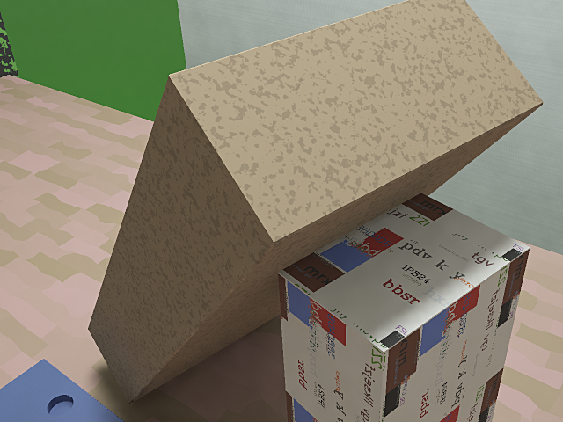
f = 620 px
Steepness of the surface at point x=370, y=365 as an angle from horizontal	90°
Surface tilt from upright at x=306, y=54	53°
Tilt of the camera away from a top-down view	56°
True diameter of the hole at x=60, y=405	0.5 inches
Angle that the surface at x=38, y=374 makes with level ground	0°
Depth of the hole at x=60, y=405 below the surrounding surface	0.2 inches
